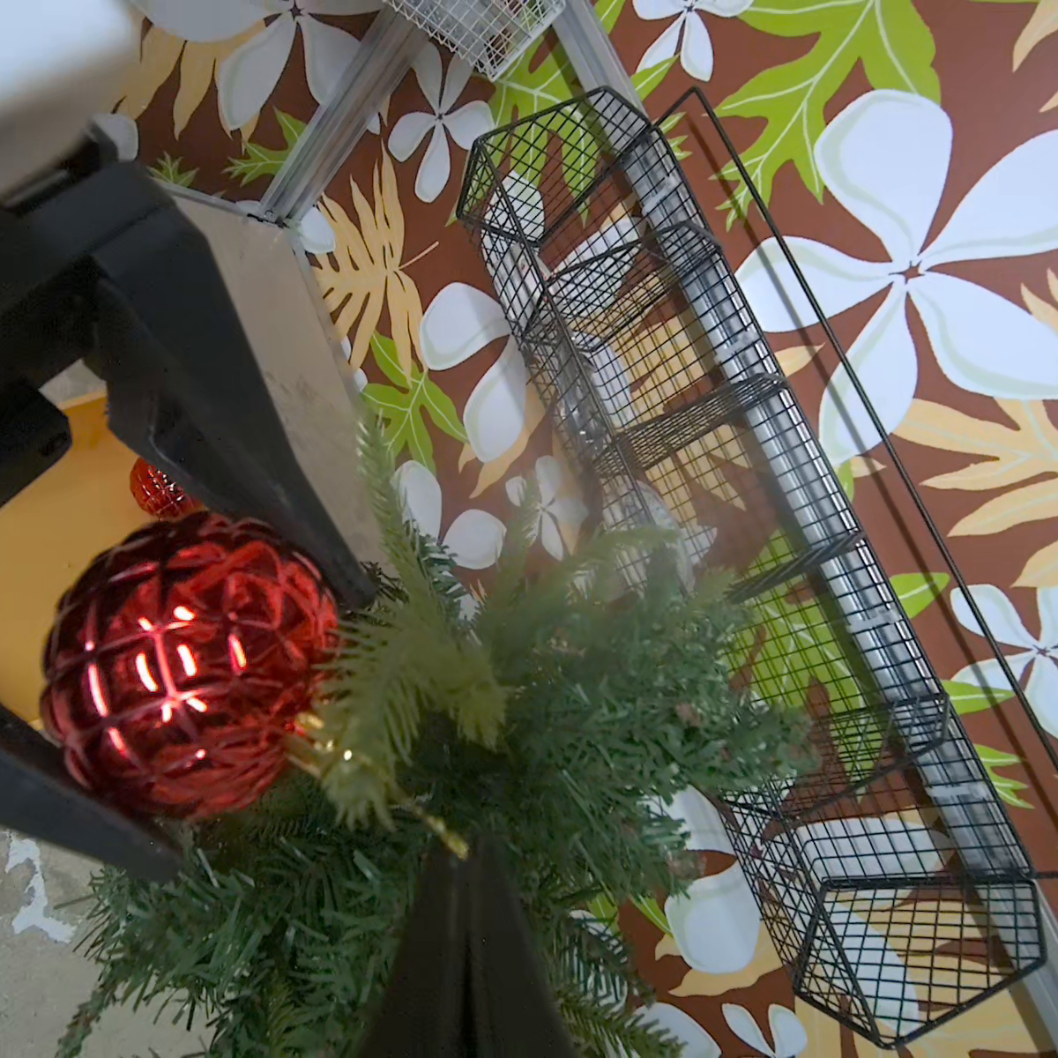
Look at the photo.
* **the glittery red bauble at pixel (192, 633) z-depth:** 9.9cm
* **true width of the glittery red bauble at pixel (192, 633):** 4.4cm
